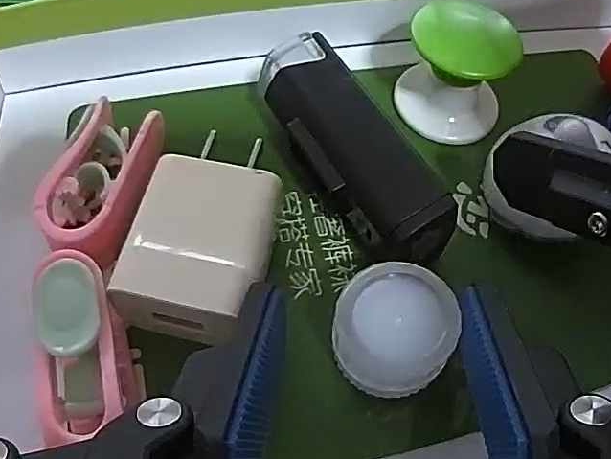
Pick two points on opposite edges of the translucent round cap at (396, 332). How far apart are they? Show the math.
Real size ≈ 3.0 cm
Edge pixels: (396, 262), (396, 399)
Apparent size = 399 − 262 = 137 px
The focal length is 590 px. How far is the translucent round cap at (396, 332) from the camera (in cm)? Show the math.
Distance from the camera = focal length × real size / apparent size = 590 × 3.0 / 137 = 12.9 cm
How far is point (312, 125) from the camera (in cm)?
14.6
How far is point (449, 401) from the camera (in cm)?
12.7
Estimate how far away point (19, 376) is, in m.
0.115
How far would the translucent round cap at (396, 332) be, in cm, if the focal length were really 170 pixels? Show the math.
Distance from the camera = focal length × real size / apparent size = 170 × 3.0 / 137 = 3.7 cm
